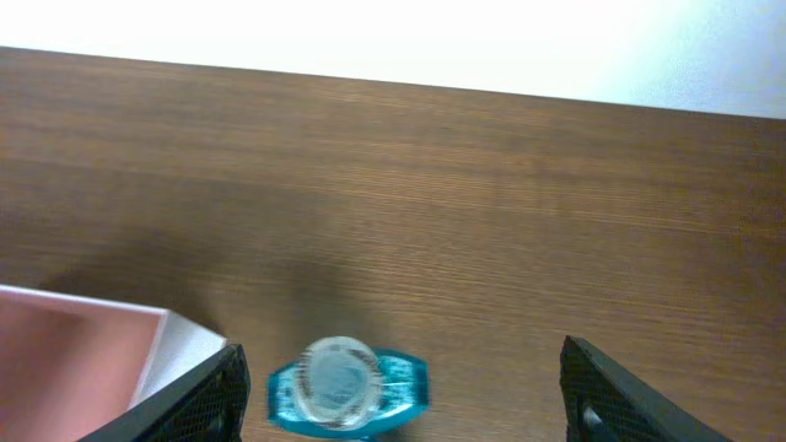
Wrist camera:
gap fingertips the bottle: 5.4 centimeters.
